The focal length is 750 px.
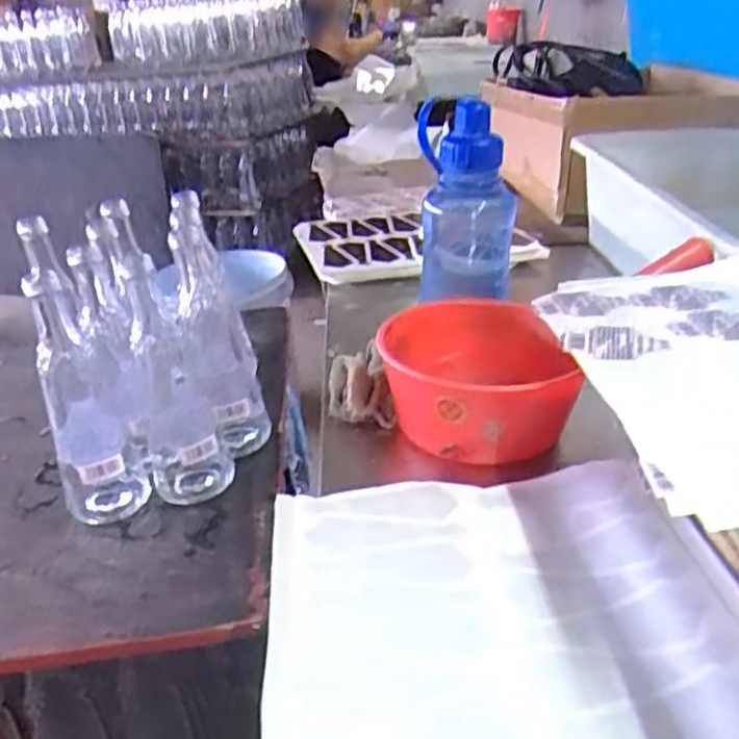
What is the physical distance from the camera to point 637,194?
2.999 ft

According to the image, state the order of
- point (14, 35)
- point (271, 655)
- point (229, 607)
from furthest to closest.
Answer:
point (14, 35) → point (229, 607) → point (271, 655)

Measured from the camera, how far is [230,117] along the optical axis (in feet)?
7.49

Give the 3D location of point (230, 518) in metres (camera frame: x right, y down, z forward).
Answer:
(-0.117, 0.126, 0.634)

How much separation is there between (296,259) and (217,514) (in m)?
1.86

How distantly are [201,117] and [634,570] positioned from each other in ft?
6.98

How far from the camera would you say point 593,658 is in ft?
1.37

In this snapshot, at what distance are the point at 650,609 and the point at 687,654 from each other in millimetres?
36

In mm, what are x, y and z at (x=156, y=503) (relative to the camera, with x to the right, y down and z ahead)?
(-184, 115, 648)

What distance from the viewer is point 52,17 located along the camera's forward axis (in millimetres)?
2490

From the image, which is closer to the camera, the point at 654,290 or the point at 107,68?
the point at 654,290

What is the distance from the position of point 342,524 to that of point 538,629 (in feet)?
0.50

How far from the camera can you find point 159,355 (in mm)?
633

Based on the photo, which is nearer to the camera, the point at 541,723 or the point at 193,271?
the point at 541,723

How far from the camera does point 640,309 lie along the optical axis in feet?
1.91

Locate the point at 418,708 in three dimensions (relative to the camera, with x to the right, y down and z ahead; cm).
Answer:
(2.6, 17.6, 39.0)

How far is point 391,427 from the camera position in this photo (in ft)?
2.12

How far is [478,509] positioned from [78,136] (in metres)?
2.45

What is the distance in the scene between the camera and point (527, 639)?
0.43 meters

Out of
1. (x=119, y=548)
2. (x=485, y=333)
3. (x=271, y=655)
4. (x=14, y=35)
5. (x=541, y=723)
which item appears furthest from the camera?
(x=14, y=35)

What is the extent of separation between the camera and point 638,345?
524 mm

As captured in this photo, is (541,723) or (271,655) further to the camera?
(271,655)
